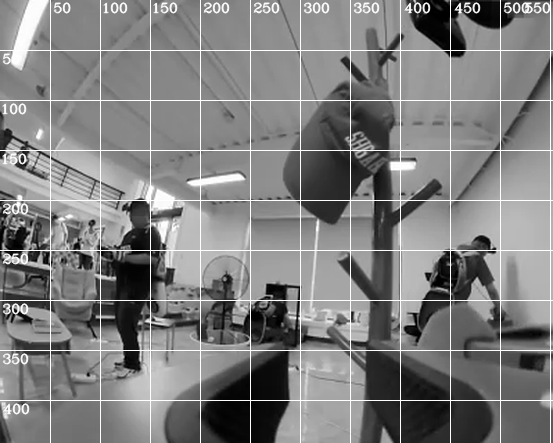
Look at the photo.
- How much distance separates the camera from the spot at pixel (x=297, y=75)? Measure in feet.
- Close to 5.8 ft.
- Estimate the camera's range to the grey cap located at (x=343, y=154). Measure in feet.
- 0.8 ft, roughly.
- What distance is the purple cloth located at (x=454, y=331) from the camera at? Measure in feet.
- Around 0.5 ft.
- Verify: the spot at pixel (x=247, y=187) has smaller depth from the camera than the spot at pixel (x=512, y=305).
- no
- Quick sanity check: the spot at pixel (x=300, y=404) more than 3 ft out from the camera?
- yes
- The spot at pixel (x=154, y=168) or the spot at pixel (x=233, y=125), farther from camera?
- That's the spot at pixel (x=154, y=168).
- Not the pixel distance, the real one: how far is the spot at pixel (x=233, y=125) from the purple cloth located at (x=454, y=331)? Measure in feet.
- Around 9.5 ft, point to point.
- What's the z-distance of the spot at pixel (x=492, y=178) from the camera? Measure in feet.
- The spot at pixel (x=492, y=178) sits about 5.7 ft away.
